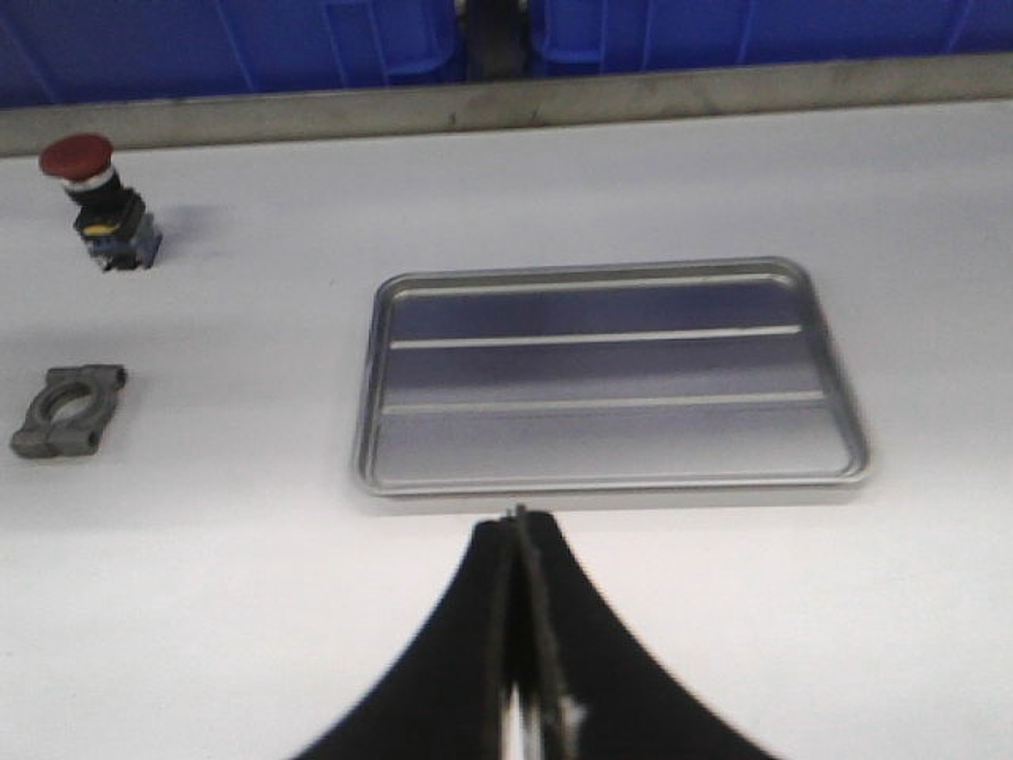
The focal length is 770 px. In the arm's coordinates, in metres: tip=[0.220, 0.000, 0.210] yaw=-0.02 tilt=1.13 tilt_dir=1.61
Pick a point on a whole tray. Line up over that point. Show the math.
Whole tray: pixel (610, 382)
Going straight down, the gripper lands: below the picture
Error right in the picture ≈ 0.028 m
Error up in the picture ≈ 0.197 m
Picture right, in the arm's axes = (cos(yaw), sin(yaw)) = (cos(-0.02), sin(-0.02)) = (1.000, -0.020)
Picture up, in the arm's axes = (-sin(yaw), cos(yaw)) = (0.020, 1.000)
Move = error right · picture right + error up · picture up = 0.028 · (1.000, -0.020) + 0.197 · (0.020, 1.000) = (0.032, 0.196) m
Goal = tip + move = (0.220, 0.000) + (0.032, 0.196) = (0.252, 0.196) m
Length of the move = √(0.032² + 0.196²) = 0.199 m
Lined up before moving (within 0.02 m)? 0.199 ≥ 0.02, so no
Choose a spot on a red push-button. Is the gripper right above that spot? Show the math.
Red push-button: pixel (95, 197)
Going straight down, the gripper lands: below the picture
Error right in the picture ≈ -0.237 m
Error up in the picture ≈ 0.307 m
Picture right, in the arm's axes = (cos(yaw), sin(yaw)) = (cos(-0.02), sin(-0.02)) = (1.000, -0.020)
Picture up, in the arm's axes = (-sin(yaw), cos(yaw)) = (0.020, 1.000)
Move = error right · picture right + error up · picture up = -0.237 · (1.000, -0.020) + 0.307 · (0.020, 1.000) = (-0.231, 0.312) m
Goal = tip + move = (0.220, 0.000) + (-0.231, 0.312) = (-0.011, 0.312) m
Length of the move = √((-0.231)² + 0.312²) = 0.388 m
Lined up (within 0.02 m)? 0.388 ≥ 0.02, so no
